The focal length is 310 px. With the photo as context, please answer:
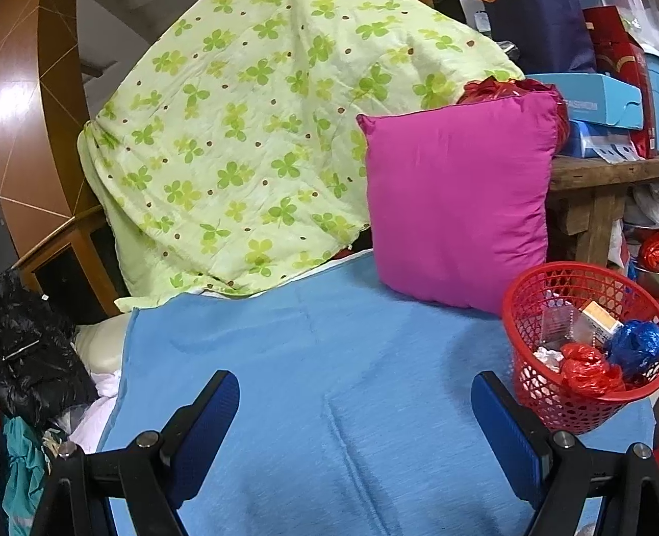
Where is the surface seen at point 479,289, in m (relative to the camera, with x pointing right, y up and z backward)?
(0.242, -0.033, -0.467)

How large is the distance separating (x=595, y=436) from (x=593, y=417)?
8.0 centimetres

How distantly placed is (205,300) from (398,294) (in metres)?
0.509

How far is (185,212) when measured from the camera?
39.77 inches

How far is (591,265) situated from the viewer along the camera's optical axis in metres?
0.332

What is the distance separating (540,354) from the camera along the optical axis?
0.293m

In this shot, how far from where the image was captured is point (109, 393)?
2.053 ft

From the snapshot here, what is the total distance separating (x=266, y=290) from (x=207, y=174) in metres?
0.479

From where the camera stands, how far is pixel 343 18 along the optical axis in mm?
716

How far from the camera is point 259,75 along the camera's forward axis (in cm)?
95.4

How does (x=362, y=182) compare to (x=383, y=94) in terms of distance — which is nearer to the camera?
(x=383, y=94)

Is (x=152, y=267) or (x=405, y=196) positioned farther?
(x=152, y=267)

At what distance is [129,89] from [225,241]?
30.33 inches

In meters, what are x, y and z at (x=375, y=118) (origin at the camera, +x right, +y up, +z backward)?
(0.090, 0.312, -0.595)

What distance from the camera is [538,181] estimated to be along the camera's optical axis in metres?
0.357

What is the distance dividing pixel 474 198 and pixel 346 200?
2.085ft

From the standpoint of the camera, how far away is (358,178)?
3.020ft

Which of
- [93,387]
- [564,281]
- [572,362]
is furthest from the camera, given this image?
[93,387]

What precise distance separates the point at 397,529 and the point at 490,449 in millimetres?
146

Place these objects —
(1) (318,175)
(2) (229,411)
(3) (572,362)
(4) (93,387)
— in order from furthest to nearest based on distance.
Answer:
1. (1) (318,175)
2. (4) (93,387)
3. (3) (572,362)
4. (2) (229,411)

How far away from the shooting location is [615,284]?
303mm

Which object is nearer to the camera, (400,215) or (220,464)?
(220,464)

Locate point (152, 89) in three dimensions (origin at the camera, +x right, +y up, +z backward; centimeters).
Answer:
(-67.9, 68.1, -90.7)
